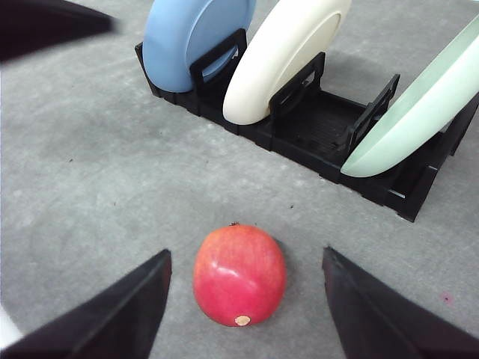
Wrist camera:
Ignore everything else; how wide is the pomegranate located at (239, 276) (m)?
It measures about 0.073 metres.
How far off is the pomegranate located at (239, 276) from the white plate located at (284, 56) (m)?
~0.194 metres
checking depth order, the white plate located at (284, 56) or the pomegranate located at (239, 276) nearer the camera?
The pomegranate is nearer the lens.
